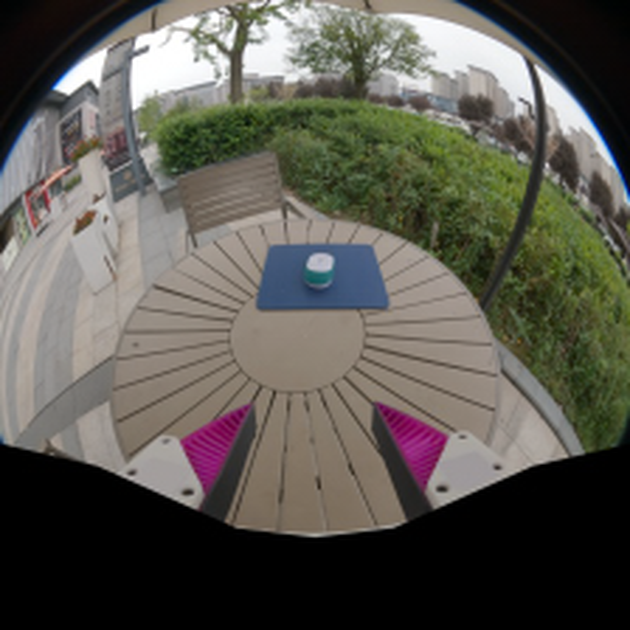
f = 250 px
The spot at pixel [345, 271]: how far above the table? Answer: Its height is 0.0 centimeters.
